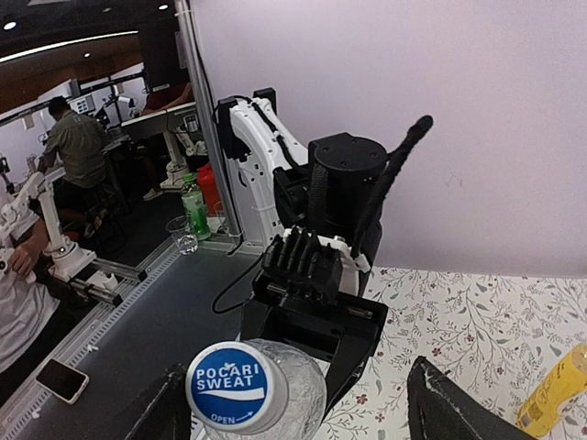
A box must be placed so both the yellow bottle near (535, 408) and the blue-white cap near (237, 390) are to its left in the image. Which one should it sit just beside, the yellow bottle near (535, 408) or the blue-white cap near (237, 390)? The yellow bottle.
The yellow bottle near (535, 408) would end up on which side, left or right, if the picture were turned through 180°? Left.
